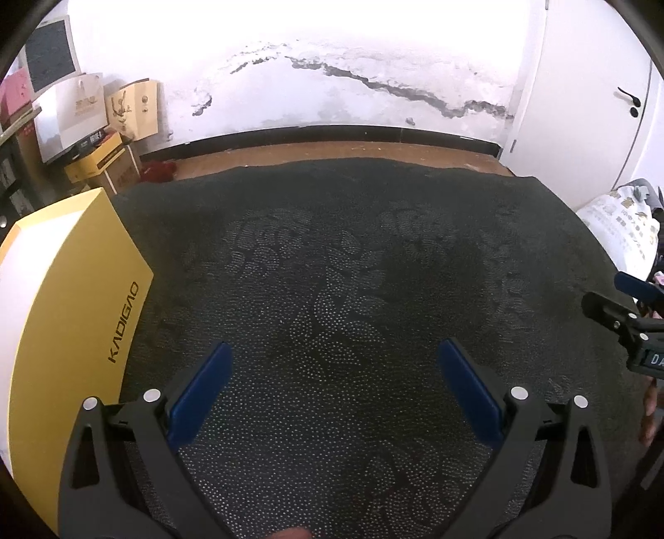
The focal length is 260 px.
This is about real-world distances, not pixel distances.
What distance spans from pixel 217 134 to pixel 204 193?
128.7 centimetres

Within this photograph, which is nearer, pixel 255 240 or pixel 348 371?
pixel 348 371

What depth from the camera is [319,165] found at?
1.104ft

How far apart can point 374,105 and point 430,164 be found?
47.6cm

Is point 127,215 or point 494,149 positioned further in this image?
point 494,149

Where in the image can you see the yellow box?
(67, 331)

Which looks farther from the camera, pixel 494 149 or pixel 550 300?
pixel 494 149

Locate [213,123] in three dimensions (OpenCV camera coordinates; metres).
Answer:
(-0.694, -0.841, 1.182)

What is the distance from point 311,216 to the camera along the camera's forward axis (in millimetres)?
265

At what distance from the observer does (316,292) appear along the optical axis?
20.7 cm

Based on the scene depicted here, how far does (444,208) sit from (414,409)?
23.6cm

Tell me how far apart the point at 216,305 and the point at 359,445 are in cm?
15.3

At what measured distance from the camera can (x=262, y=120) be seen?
123.8 centimetres

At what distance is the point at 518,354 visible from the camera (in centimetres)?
17.0

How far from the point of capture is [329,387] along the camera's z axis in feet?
0.52

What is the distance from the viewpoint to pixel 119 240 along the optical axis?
152 mm

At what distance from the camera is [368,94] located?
1187 mm

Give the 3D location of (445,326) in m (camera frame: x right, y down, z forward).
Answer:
(0.092, 0.048, 0.189)
